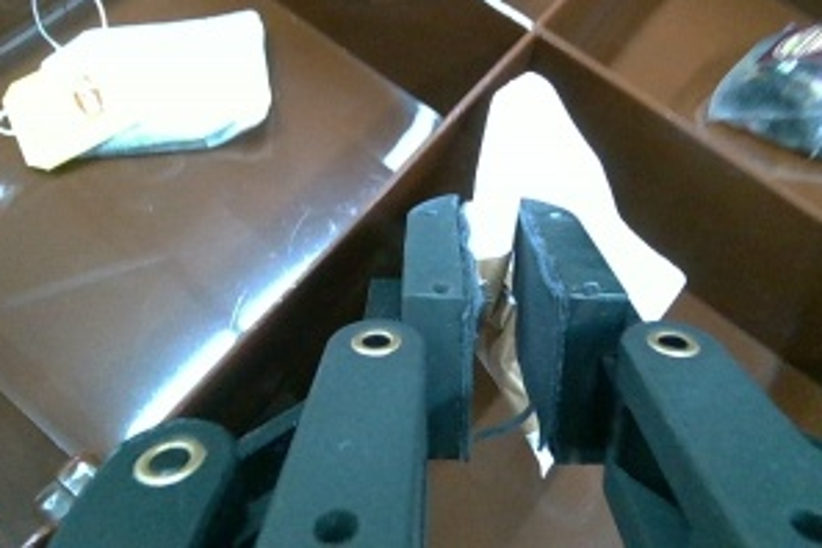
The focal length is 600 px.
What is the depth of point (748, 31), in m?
0.204
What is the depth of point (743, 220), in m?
0.131
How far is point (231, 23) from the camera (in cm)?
16.7
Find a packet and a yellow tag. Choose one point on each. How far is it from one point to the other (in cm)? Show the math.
Packet: pixel (815, 92), depth ≈ 17.1 cm
Yellow tag: pixel (65, 114), depth ≈ 15.1 cm
Offset across the image ≈ 20.3 cm
Depth offset = 17.1 - 15.1 = 2.0 cm
Total distance = sqrt(offset across the image^2 + depth offset^2) = sqrt(20.3^2 + 2.0^2) = 20.4 cm
